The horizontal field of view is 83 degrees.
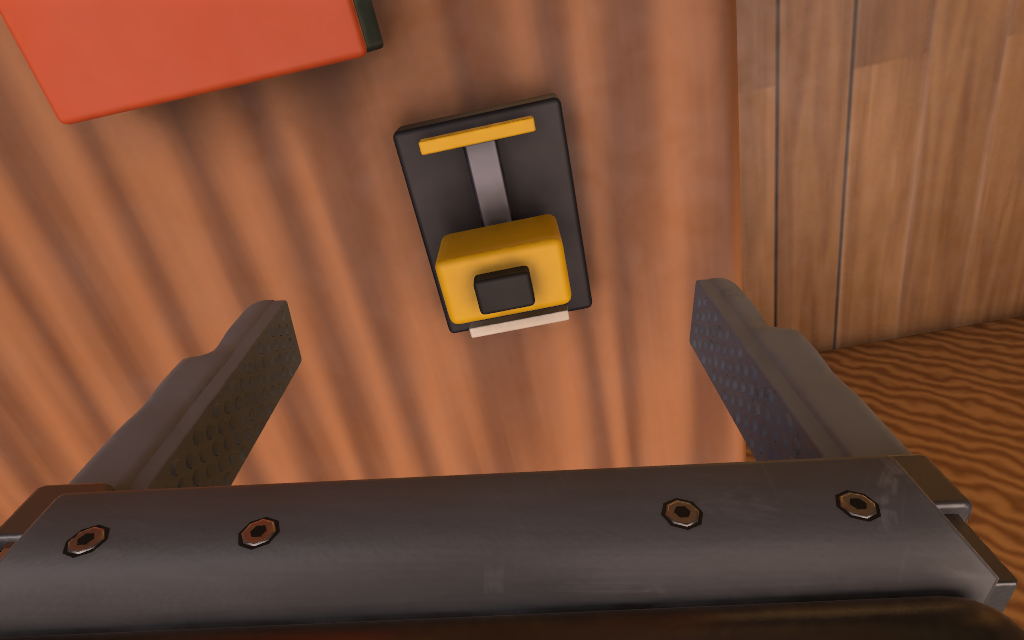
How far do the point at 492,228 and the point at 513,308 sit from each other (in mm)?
47

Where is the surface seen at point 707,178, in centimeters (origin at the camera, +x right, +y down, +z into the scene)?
(10.1, -7.3, 30.3)

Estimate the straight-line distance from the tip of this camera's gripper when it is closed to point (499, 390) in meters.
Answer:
0.204

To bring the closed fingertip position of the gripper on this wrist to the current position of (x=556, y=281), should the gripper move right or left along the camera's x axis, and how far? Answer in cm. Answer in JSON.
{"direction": "right", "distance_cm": 2.5}

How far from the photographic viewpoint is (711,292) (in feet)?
0.494

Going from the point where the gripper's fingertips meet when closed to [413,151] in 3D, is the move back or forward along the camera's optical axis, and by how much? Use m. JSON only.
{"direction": "forward", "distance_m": 0.111}

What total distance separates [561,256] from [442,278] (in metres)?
0.052

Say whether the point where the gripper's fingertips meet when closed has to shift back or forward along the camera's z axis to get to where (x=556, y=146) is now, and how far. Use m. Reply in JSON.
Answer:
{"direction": "forward", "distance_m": 0.111}

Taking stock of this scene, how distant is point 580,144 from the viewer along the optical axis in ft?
0.964

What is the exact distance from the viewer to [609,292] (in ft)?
1.091

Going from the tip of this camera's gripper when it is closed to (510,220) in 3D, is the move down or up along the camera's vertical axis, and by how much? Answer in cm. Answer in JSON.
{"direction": "up", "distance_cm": 4.8}

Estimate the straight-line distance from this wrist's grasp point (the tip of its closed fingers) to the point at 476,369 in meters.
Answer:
0.194

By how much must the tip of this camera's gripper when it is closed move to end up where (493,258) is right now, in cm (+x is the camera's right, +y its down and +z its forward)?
(-0.3, -2.6, 8.4)

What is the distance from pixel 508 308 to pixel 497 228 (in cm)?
4.5

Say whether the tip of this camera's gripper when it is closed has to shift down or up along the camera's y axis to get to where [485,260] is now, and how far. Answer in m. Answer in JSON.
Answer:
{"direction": "up", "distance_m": 0.026}

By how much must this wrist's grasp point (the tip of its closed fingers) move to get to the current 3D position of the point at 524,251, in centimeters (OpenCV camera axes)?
(1.1, -2.9, 8.3)

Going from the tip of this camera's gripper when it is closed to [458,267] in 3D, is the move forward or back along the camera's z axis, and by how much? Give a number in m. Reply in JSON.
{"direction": "forward", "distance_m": 0.086}

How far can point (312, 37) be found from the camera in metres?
0.226

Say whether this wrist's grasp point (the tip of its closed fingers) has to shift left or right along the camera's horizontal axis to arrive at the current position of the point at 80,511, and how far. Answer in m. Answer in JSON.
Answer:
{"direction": "left", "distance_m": 0.050}

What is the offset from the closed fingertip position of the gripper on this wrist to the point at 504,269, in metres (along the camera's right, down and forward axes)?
(0.002, -0.022, 0.084)
